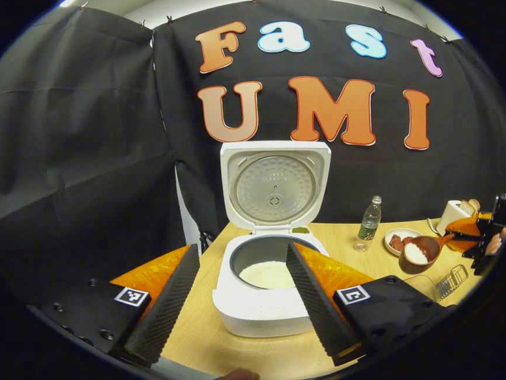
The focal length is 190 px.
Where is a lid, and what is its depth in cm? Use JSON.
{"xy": [273, 170], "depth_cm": 40.3}
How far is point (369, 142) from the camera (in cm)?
60.6
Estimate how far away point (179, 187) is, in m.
1.078
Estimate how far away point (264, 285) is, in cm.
37.3
